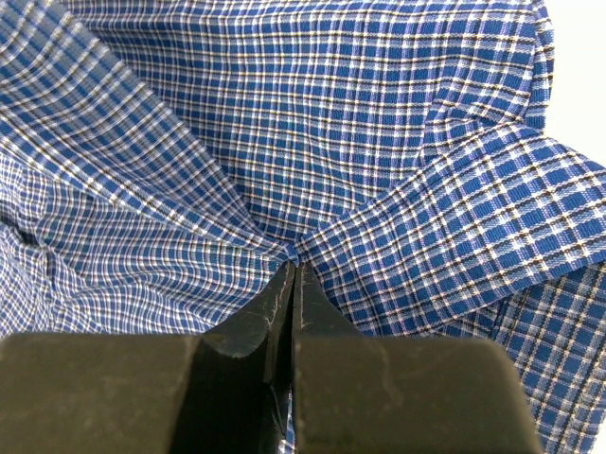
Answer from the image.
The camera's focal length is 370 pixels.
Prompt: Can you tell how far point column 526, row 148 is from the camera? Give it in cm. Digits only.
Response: 9.9

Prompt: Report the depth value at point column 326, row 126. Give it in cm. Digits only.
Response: 13.6

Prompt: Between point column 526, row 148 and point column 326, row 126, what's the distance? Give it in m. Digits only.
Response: 0.066

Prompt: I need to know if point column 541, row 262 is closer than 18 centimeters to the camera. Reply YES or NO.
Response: YES

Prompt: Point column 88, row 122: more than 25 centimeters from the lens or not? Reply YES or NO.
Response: NO

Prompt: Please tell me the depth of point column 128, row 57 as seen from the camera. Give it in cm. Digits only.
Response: 18.2

